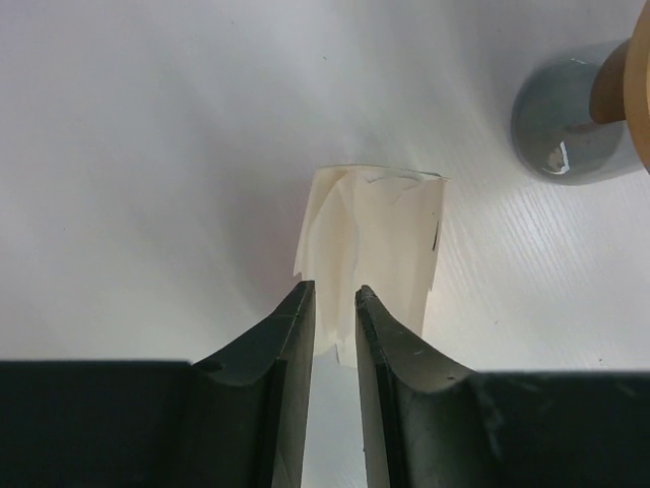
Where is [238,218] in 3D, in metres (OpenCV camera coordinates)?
(-0.066, -0.019, 0.285)

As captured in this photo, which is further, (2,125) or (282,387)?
(2,125)

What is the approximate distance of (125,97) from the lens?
10.67 inches

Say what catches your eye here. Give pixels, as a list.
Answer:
- cream filter (381, 253)

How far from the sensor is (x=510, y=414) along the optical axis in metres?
0.031

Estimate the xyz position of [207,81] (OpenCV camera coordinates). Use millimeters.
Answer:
(-84, -111, 270)

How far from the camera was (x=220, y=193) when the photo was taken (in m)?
0.282

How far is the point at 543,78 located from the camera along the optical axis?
270 millimetres

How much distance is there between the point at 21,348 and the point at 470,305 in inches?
13.53

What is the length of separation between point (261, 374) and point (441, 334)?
25.7 cm

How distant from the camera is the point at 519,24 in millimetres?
265

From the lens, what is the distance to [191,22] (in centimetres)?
26.4

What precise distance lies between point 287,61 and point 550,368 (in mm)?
300

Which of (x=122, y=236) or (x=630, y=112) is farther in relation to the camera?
(x=122, y=236)

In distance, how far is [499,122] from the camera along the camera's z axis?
0.904 ft

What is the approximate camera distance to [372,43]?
0.875 feet

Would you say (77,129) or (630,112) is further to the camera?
(77,129)

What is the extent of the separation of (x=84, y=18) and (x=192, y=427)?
0.321 meters
